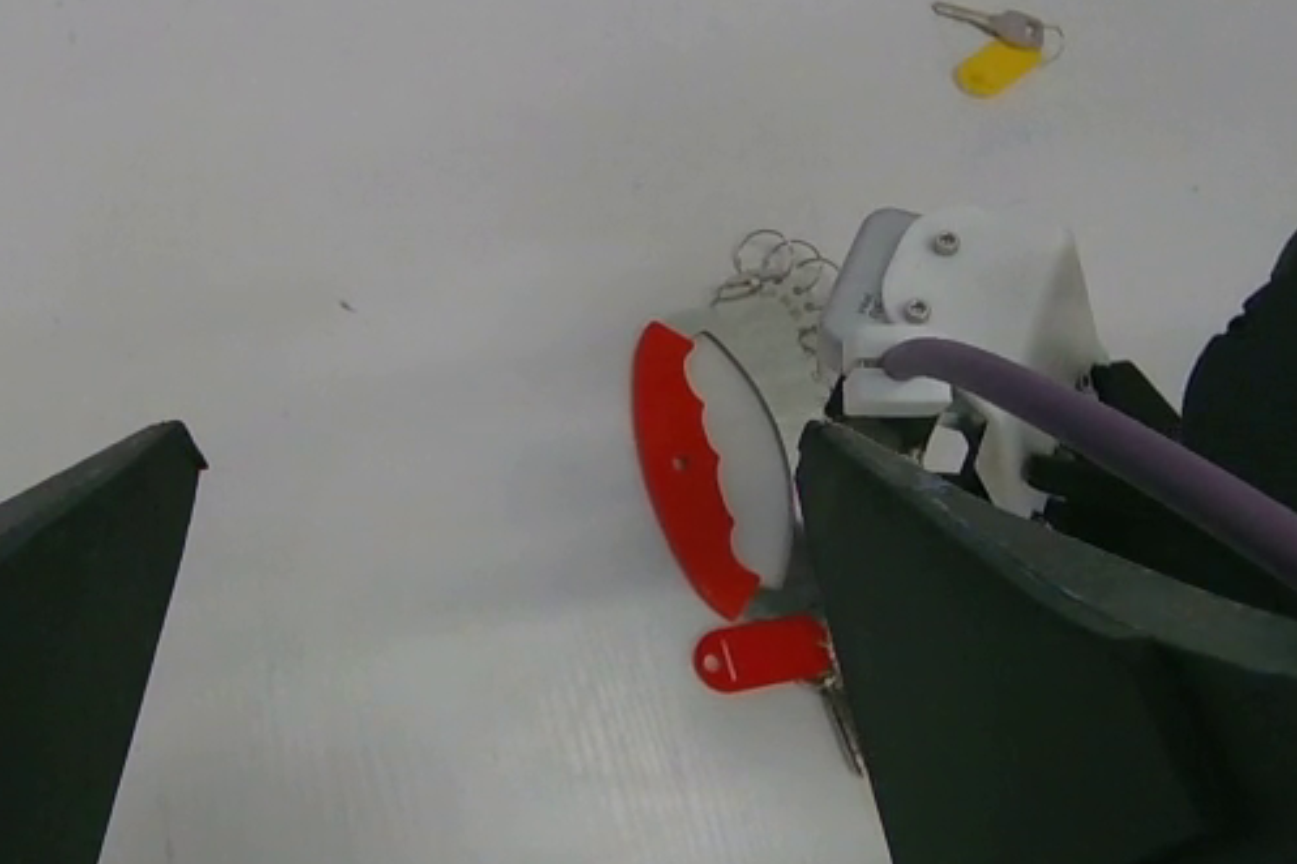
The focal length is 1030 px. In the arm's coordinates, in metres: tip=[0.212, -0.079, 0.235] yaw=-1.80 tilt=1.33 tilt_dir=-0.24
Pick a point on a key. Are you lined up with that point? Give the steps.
Key: pixel (1011, 27)
Where the gripper would land if lowered straight down: (482, 655)
Error right in the picture ≈ 0.252 m
Error up in the picture ≈ 0.288 m
Picture right, in the arm's axes = (cos(yaw), sin(yaw)) = (cos(-1.80), sin(-1.80)) = (-0.227, -0.974)
Picture up, in the arm's axes = (-sin(yaw), cos(yaw)) = (0.974, -0.227)
Move = error right * picture right + error up * picture up = 0.252 * (-0.227, -0.974) + 0.288 * (0.974, -0.227) = (0.223, -0.311) m
New position = tip + move = (0.212, -0.079) + (0.223, -0.311) = (0.435, -0.390) m
Length of the move = sqrt(0.223^2 + (-0.311)^2) = 0.383 m
Lined up (within 0.02 m)? 0.383 >= 0.02, so no
